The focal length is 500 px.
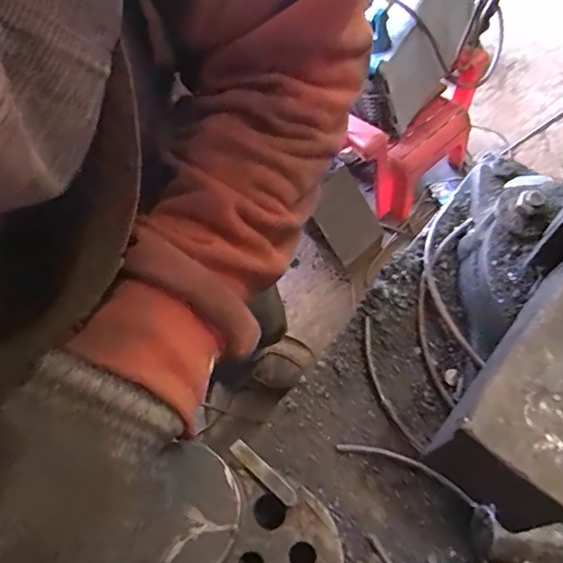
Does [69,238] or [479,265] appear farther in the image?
[479,265]

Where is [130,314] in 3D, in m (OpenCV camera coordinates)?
(-0.074, 0.016, 0.245)

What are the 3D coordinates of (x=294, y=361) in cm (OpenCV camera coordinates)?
(3.2, 19.8, 124.4)

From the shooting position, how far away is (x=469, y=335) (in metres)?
0.38

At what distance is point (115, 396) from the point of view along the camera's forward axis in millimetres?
226

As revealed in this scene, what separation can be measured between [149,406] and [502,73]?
169.8 centimetres

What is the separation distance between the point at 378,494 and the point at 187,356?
18.6cm

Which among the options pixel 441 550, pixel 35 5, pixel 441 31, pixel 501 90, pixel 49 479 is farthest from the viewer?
pixel 501 90

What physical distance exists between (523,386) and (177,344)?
17.3cm

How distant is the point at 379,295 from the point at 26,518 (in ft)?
0.91

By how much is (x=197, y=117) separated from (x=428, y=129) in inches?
47.21

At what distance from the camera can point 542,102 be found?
1.60 meters

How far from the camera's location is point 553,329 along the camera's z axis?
25.6 cm

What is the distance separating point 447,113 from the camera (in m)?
1.37

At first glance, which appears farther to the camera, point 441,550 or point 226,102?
point 441,550

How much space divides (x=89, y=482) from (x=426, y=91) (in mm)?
1207

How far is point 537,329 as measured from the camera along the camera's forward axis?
0.844 ft

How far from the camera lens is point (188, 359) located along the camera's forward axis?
10.09 inches

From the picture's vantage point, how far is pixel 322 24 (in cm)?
23.6

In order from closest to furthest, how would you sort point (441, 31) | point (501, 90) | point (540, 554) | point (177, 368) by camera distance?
point (177, 368), point (540, 554), point (441, 31), point (501, 90)

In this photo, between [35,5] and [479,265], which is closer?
[35,5]

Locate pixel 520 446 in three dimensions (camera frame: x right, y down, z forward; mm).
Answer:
(112, 77, 236)

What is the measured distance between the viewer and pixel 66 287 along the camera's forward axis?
26.5 centimetres
